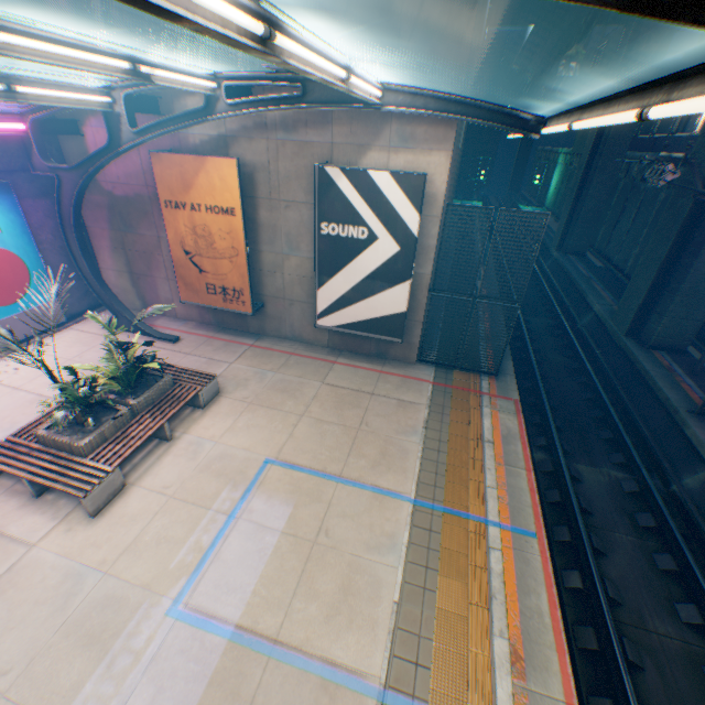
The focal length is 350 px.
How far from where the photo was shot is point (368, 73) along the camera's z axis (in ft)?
26.3

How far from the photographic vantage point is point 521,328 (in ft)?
54.2

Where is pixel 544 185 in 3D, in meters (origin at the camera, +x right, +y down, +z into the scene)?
(22.82, -19.81, 41.84)

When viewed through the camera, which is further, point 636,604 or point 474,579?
point 636,604

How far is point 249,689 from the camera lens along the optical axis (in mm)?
4574

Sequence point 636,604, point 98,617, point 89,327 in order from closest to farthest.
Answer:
point 98,617 < point 636,604 < point 89,327

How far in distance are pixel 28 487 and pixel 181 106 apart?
9794mm

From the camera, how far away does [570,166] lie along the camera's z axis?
35.1 metres

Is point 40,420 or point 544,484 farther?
point 544,484

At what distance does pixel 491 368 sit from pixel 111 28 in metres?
14.1

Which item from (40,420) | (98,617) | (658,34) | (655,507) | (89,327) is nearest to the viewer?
(98,617)

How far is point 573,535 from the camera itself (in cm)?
779

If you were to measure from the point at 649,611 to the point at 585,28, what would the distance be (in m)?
44.9

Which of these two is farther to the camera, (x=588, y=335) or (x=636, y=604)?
(x=588, y=335)

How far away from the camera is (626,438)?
10258mm

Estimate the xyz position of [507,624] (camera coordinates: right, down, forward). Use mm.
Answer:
(2360, 4140, 5375)

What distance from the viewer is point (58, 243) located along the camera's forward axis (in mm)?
11578

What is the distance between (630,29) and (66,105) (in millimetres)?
27330

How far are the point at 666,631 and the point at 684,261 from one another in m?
11.2

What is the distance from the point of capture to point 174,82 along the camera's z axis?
21.5ft

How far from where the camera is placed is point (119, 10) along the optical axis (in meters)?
8.79

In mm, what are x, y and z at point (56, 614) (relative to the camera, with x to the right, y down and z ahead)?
(-4326, 3827, 5156)

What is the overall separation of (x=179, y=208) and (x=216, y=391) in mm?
5354
